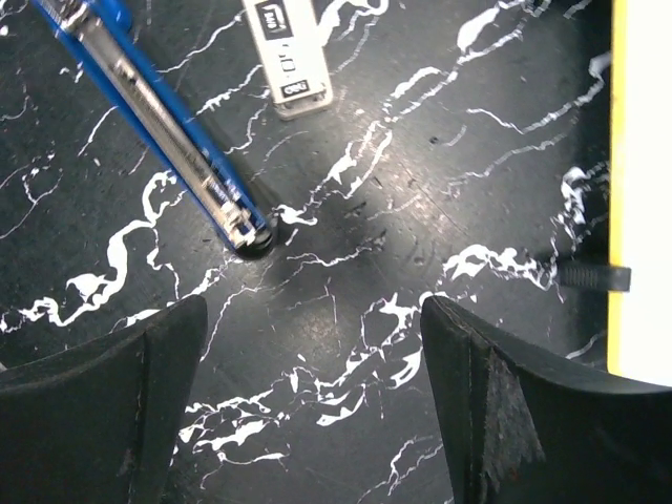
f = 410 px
[request] Give me the range from the camera to the surface at (413, 87). Report lengths in centimetres. No need to be exact. Number only.
[reply] 22
[request] distance from the surface at (413, 87) to the surface at (592, 184), in centimetres? No need to be exact. Number only.
[reply] 12
[request] the surface at (72, 394) vs the surface at (89, 280), which is further away
[reply] surface at (89, 280)
[request] The surface at (212, 470) to the surface at (72, 394), how far, in centimetres? No need to be exact. Number only.
[reply] 23
